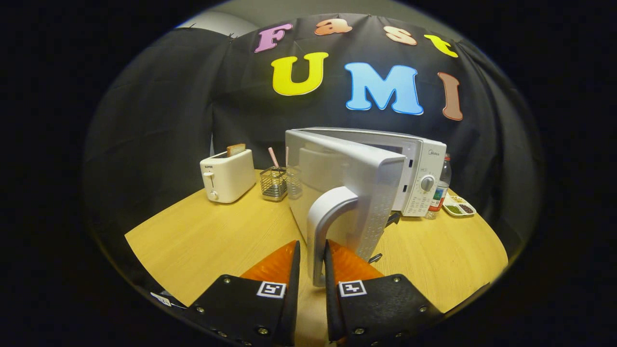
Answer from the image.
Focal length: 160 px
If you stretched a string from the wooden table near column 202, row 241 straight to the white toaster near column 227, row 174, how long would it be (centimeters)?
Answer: 24.7 centimeters
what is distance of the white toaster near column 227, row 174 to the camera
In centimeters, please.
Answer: 44.0 centimeters
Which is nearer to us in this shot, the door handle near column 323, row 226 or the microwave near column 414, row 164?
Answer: the door handle
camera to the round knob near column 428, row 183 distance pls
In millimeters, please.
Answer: 312 millimeters
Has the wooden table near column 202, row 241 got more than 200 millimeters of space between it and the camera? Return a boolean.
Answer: true
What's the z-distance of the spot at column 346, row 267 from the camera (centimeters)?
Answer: 9.3 centimeters
